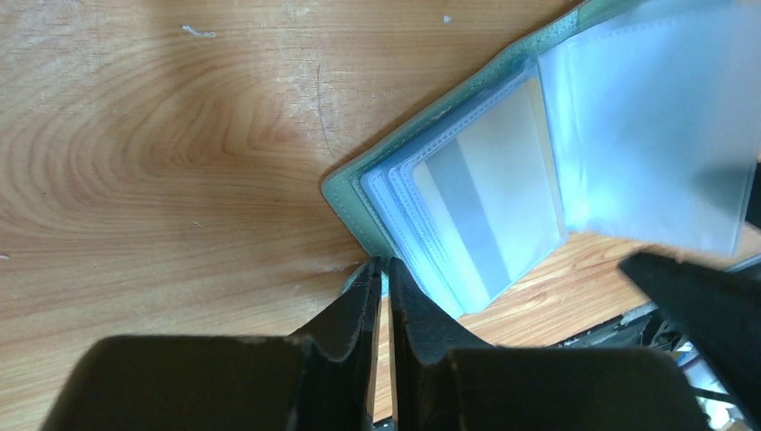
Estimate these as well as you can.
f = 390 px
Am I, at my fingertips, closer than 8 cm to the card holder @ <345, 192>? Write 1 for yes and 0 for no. 1
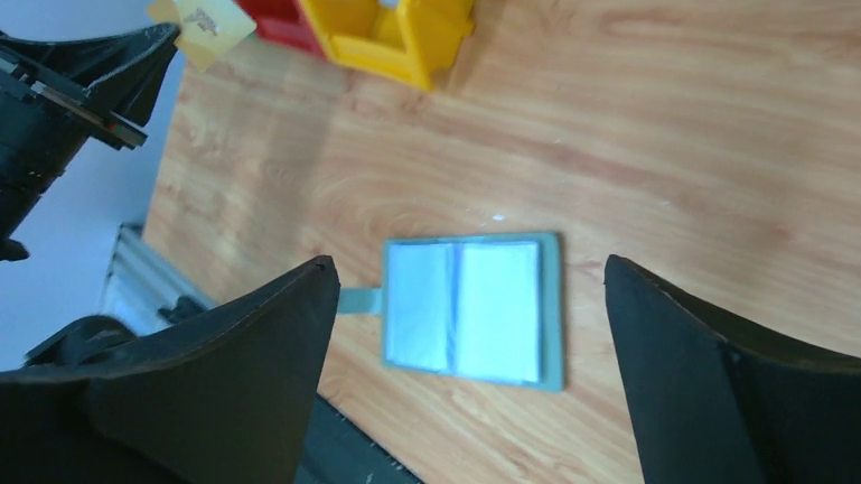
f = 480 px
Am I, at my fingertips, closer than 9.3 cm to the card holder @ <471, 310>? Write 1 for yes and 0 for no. 0
